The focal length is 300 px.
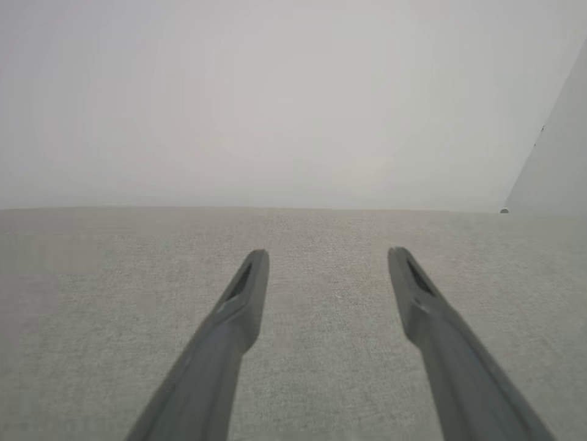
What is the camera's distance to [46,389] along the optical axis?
0.613 feet

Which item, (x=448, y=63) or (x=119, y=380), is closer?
(x=119, y=380)

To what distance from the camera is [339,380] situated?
7.66 inches

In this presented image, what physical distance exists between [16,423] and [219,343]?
182mm

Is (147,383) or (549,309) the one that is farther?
(549,309)

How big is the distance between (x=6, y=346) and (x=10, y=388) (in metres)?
0.04

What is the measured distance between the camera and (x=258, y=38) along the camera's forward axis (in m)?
0.44

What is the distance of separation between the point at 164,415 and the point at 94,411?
0.16m

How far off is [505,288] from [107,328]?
344 millimetres

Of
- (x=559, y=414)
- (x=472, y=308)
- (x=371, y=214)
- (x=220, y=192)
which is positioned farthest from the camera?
(x=220, y=192)

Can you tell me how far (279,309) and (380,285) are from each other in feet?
0.32

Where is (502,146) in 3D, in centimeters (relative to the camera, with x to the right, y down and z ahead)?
(46.9, -16.8, 61.8)

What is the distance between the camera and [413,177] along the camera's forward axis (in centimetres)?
61.8

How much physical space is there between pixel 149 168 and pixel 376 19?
1.427 ft

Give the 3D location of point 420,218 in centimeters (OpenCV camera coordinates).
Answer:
(17.3, -0.2, 39.5)

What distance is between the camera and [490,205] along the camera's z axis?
0.70 meters

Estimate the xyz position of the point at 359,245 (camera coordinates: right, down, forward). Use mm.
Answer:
(72, 28, 326)

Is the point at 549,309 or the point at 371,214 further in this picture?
the point at 371,214

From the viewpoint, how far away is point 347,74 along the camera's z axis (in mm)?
486

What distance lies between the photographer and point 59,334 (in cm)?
22.0

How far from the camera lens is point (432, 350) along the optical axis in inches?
2.66

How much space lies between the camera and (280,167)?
55.6 cm

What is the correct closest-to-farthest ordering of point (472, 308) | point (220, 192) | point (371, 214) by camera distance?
point (472, 308), point (371, 214), point (220, 192)
